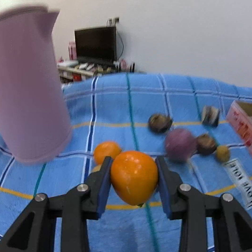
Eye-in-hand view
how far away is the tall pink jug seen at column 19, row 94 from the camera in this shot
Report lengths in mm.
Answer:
143
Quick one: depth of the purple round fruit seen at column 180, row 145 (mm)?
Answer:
182
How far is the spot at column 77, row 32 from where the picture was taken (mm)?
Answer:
1657
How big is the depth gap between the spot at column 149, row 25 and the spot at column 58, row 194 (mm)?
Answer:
1074
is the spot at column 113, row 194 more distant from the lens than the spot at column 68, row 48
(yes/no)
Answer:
no
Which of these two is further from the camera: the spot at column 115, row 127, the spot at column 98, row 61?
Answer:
spot at column 98, row 61
